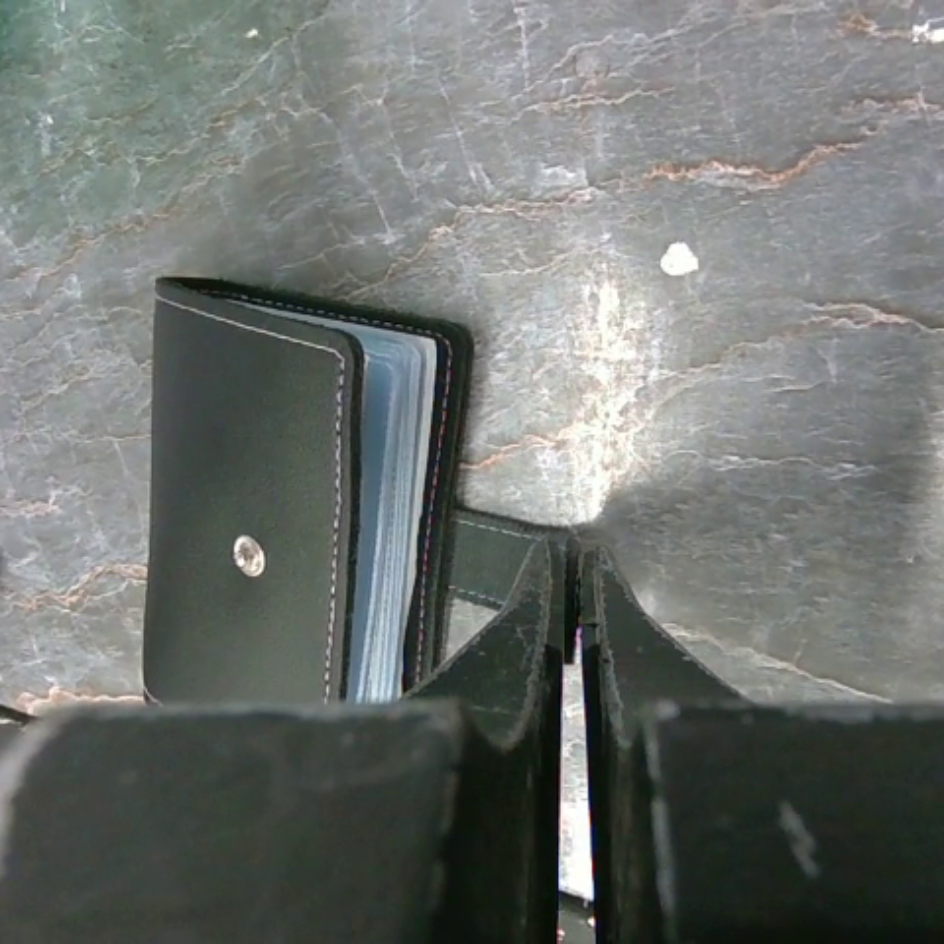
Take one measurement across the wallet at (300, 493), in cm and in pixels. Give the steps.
Physical size ~ 7.3 cm
Opposite edges: (152, 489), (453, 499)
Size in pixels = sqrt((453 - 152)**2 + (499 - 489)**2) = 301 px
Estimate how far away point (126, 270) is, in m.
0.20
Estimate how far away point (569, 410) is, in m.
0.16
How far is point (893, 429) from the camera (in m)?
0.14
